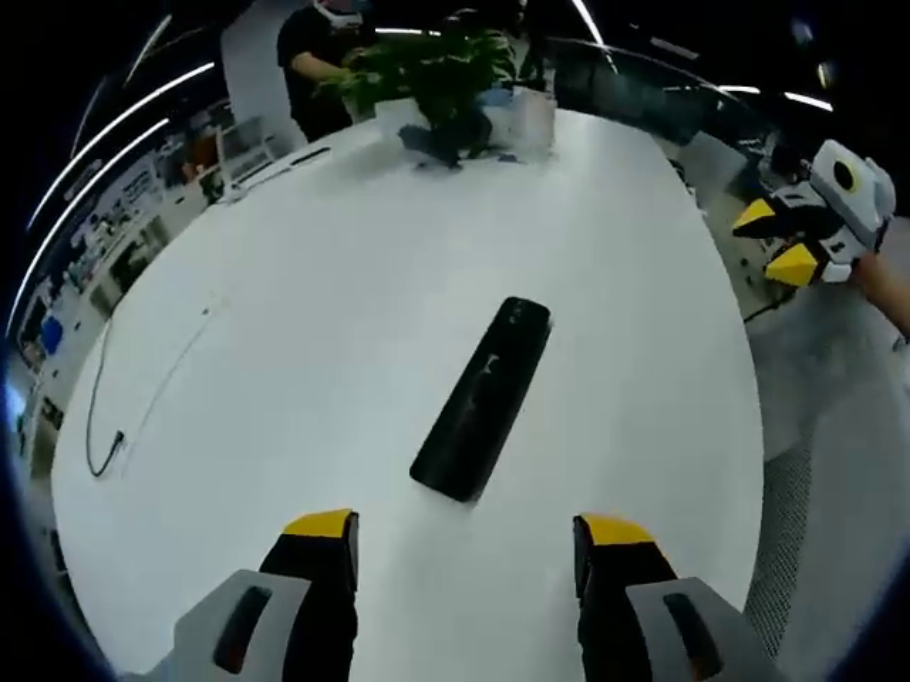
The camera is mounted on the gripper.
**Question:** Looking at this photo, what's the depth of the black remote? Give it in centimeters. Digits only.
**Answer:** 16.0

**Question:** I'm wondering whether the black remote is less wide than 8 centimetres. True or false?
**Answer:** true

